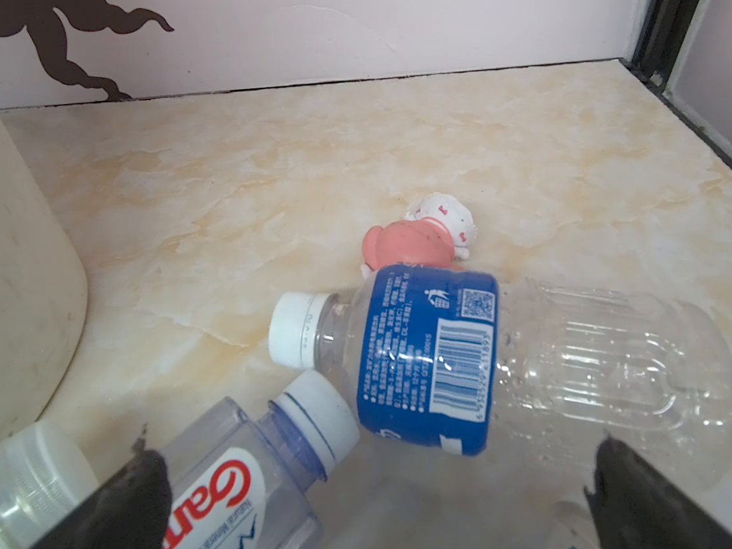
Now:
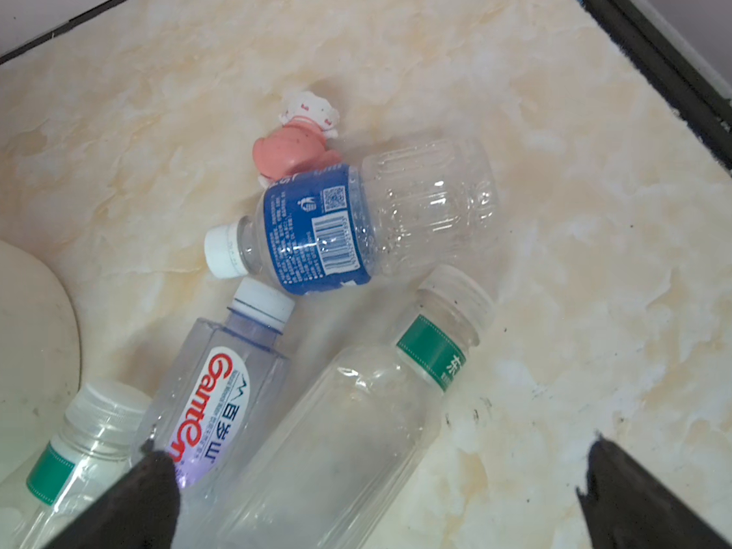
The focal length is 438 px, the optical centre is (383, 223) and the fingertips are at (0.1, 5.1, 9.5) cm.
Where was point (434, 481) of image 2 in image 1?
out of view
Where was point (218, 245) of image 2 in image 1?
[292, 314]
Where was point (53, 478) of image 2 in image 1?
out of view
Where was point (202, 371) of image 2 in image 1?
[200, 477]
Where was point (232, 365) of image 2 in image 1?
[248, 490]
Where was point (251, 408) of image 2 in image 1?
out of view
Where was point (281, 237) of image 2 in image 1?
[388, 326]
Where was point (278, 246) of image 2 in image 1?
[379, 338]
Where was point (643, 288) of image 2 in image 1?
out of view
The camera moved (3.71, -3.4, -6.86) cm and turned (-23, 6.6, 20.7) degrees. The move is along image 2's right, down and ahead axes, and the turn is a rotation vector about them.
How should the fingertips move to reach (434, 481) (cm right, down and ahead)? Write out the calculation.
Match in image 1: out of view, so can't triangulate
Depth ≈ 22.9 cm
Right of the camera ≈ 2.7 cm
Down from the camera ≈ 12.6 cm
Offset = (right, down, depth) − fingertips = (2.7, 12.6, 22.9) − (0.1, 5.1, 9.5) = (2.6, 7.5, 13.4) cm
Between the fingers? no
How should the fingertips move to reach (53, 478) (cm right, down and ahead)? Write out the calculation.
Match in image 1: out of view, so can't triangulate
Depth ≈ 21.6 cm
Right of the camera ≈ -16.3 cm
Down from the camera ≈ 11.8 cm
Offset = (right, down, depth) − fingertips = (-16.3, 11.8, 21.6) − (0.1, 5.1, 9.5) = (-16.4, 6.7, 12.1) cm
Between the fingers? no
